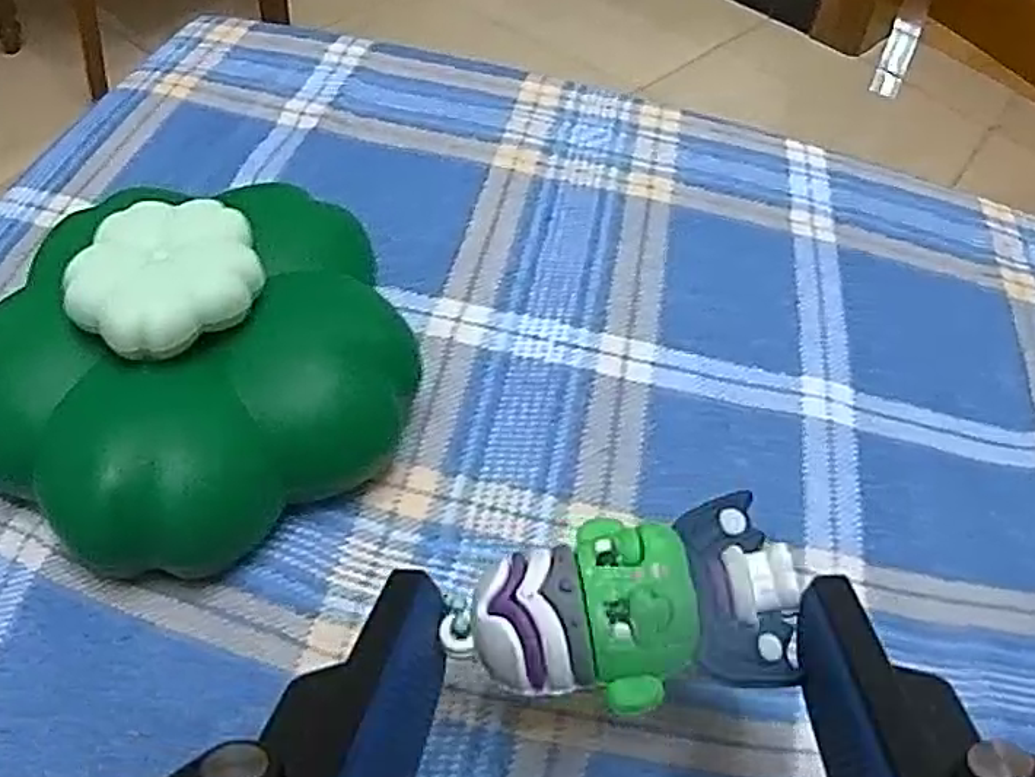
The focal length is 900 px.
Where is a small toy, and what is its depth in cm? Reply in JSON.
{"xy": [621, 607], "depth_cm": 11.3}
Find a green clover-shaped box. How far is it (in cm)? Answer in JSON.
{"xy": [175, 461], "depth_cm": 13.5}
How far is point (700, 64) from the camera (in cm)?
150.7
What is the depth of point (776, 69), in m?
1.549
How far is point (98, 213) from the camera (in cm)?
16.7
